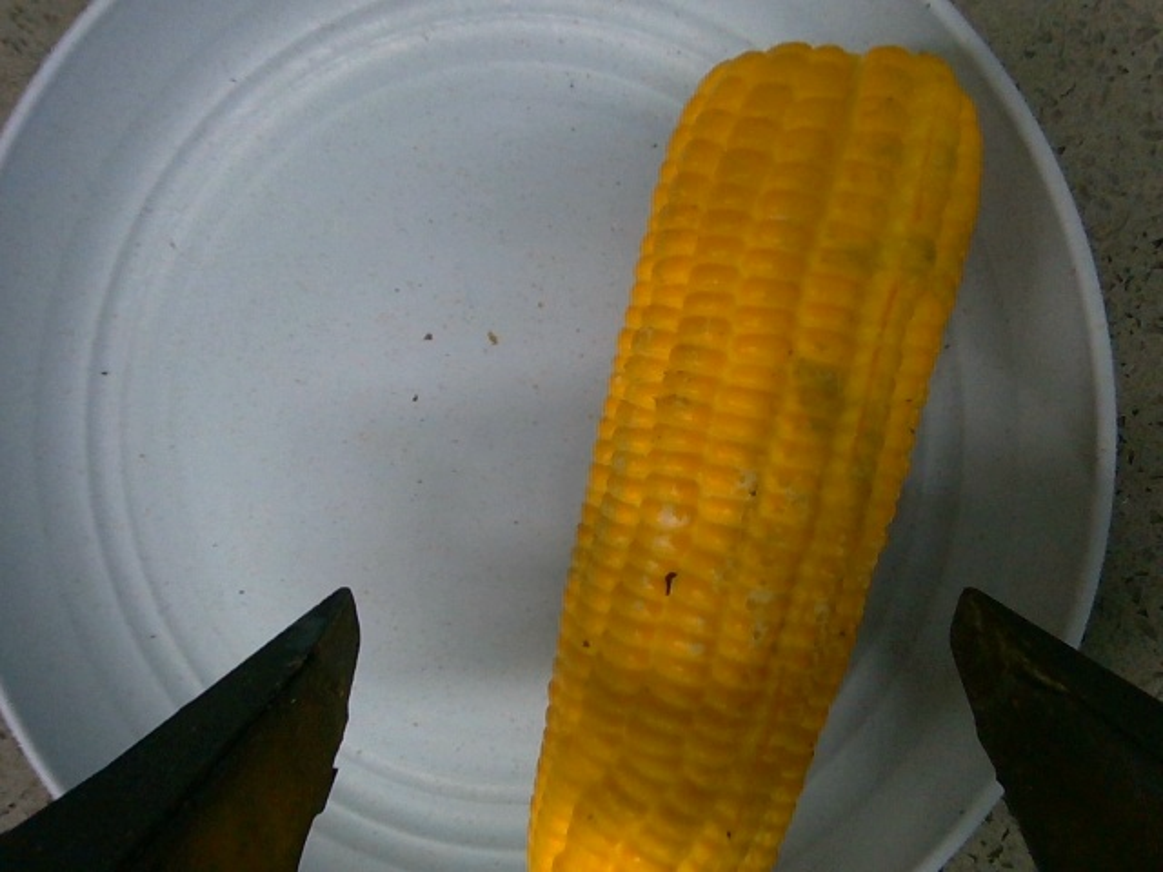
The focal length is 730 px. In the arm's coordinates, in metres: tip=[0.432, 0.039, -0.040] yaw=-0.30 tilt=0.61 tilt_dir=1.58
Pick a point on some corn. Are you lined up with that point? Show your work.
Corn: at (796, 280)
Where the gripper would land if lowered vertically: (640, 606)
Error right in the picture: about 0.021 m
Error up in the picture: about 0.044 m
Picture right, in the arm's axes = (cos(yaw), sin(yaw)) = (cos(-0.30), sin(-0.30)) = (0.955, -0.296)
Picture up, in the arm's axes = (-sin(yaw), cos(yaw)) = (0.296, 0.955)
Move = error right * picture right + error up * picture up = 0.021 * (0.955, -0.296) + 0.044 * (0.296, 0.955) = (0.033, 0.036) m
Target = tip + move = (0.432, 0.039) + (0.033, 0.036) = (0.465, 0.075) m
Length of the move = sqrt(0.033^2 + 0.036^2) = 0.049 m
Lined up (within 0.02 m)? 0.049 >= 0.02, so no
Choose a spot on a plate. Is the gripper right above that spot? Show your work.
Plate: at (320, 240)
Where the gripper would land if lowered vertically: (640, 606)
Error right in the picture: about -0.073 m
Error up in the picture: about 0.067 m
Picture right, in the arm's axes = (cos(yaw), sin(yaw)) = (cos(-0.30), sin(-0.30)) = (0.955, -0.296)
Picture up, in the arm's axes = (-sin(yaw), cos(yaw)) = (0.296, 0.955)
Move = error right * picture right + error up * picture up = -0.073 * (0.955, -0.296) + 0.067 * (0.296, 0.955) = (-0.050, 0.086) m
Target = tip + move = (0.432, 0.039) + (-0.050, 0.086) = (0.382, 0.125) m
Length of the move = sqrt((-0.050)^2 + 0.086^2) = 0.099 m
Lined up (within 0.02 m)? 0.099 >= 0.02, so no
